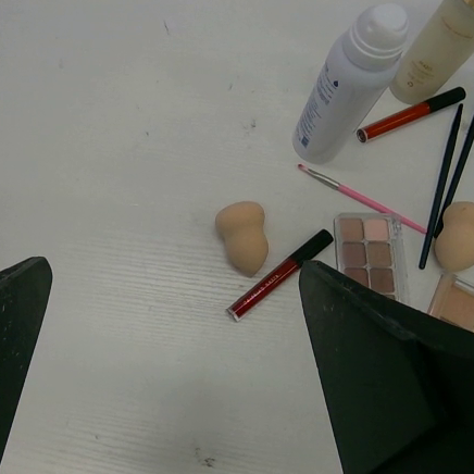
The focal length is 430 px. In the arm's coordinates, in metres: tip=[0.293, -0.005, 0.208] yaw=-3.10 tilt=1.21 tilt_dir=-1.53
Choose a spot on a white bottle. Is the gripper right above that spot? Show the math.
White bottle: at (349, 85)
Going straight down, the gripper lands at: (184, 320)
Offset right in the image: about 0.103 m
Offset up in the image: about 0.132 m
Image right, in the arm's axes = (cos(yaw), sin(yaw)) = (cos(-3.10), sin(-3.10)) = (-0.999, -0.042)
Image up, in the arm's axes = (-sin(yaw), cos(yaw)) = (0.042, -0.999)
Move = offset right * image right + offset up * image up = 0.103 * (-0.999, -0.042) + 0.132 * (0.042, -0.999) = (-0.097, -0.136) m
Goal = tip + move = (0.293, -0.005) + (-0.097, -0.136) = (0.196, -0.141) m
Length of the move = sqrt((-0.097)^2 + (-0.136)^2) = 0.167 m
Lined up (within 0.02 m)? 0.167 >= 0.02, so no
